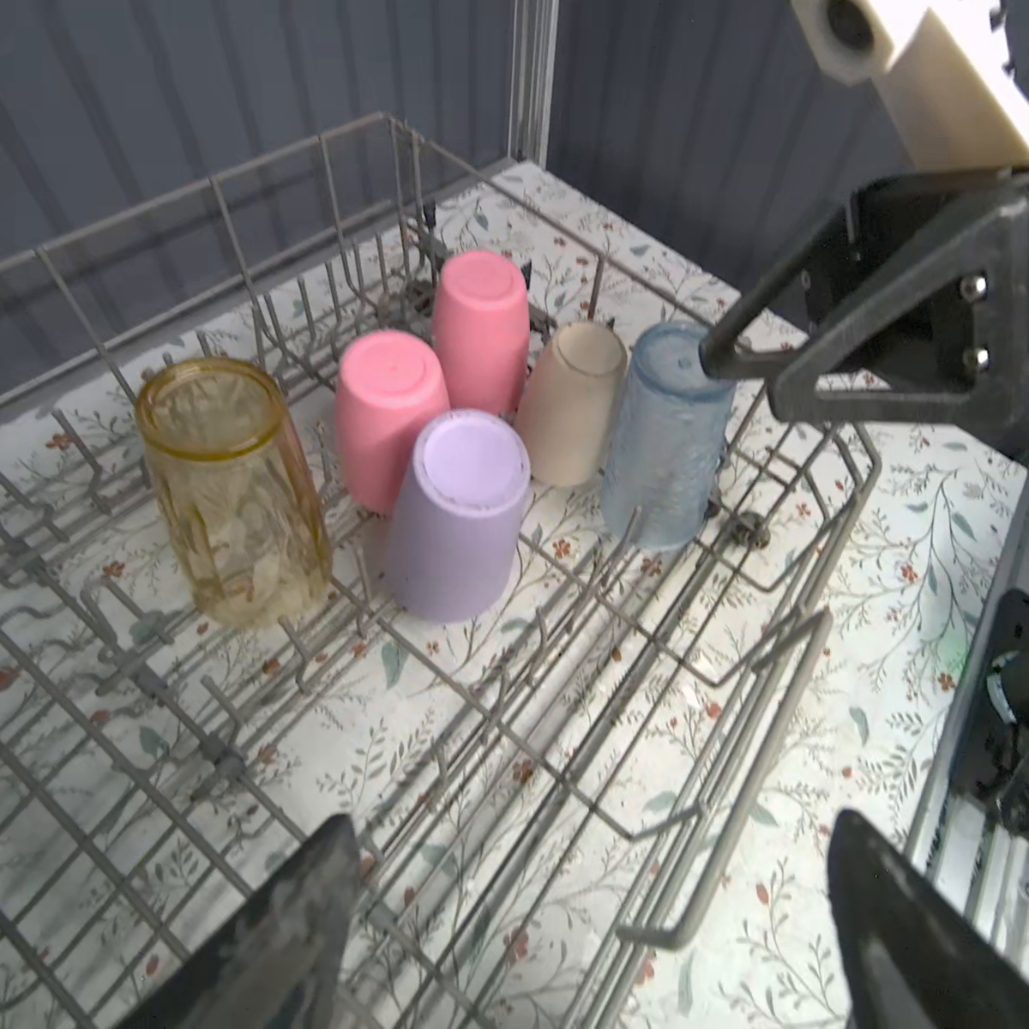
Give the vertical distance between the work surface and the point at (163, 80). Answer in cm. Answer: 16
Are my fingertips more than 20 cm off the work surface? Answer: Yep
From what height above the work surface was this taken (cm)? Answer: 41
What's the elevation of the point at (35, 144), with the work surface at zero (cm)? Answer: 15
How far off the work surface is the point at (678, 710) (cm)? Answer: 0
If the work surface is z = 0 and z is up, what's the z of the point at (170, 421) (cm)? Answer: 19
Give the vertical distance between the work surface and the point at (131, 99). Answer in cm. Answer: 16
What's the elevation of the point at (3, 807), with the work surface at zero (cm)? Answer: 0
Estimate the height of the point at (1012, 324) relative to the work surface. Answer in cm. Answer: 31
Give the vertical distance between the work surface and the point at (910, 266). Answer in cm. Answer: 32
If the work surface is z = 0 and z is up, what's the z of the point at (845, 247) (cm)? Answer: 29
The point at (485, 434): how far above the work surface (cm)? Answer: 17
